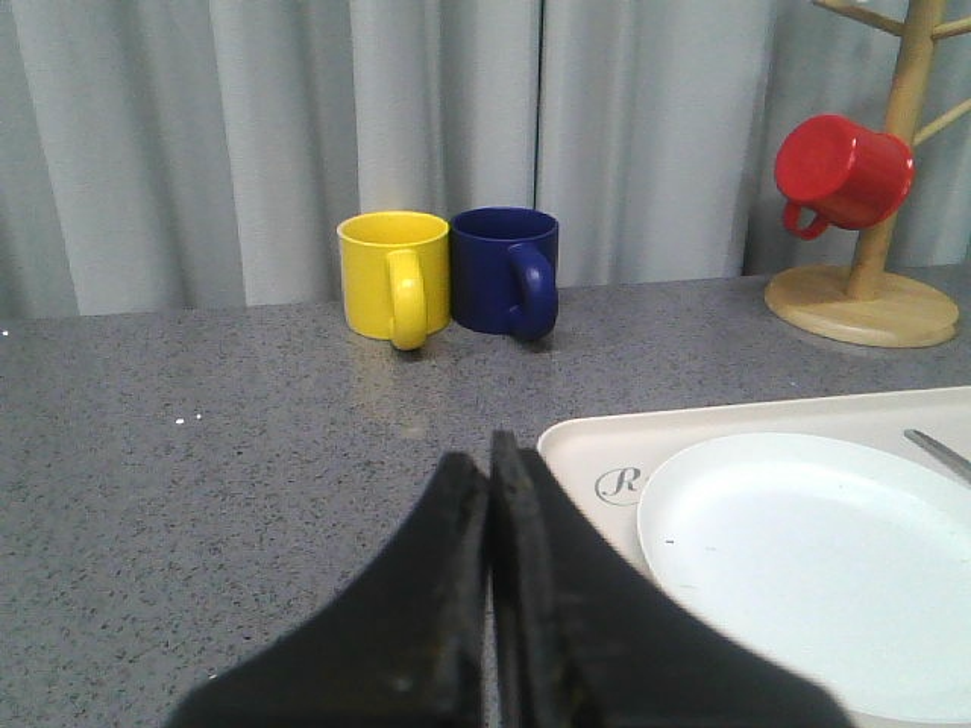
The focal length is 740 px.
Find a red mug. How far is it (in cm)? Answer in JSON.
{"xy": [844, 170], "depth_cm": 51.4}
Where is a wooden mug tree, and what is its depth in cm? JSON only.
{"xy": [857, 304], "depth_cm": 62.2}
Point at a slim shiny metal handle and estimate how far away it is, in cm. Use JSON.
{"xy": [932, 446], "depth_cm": 45.0}
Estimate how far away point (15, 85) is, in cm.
57.4
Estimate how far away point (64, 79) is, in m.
0.556
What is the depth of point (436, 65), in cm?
61.4
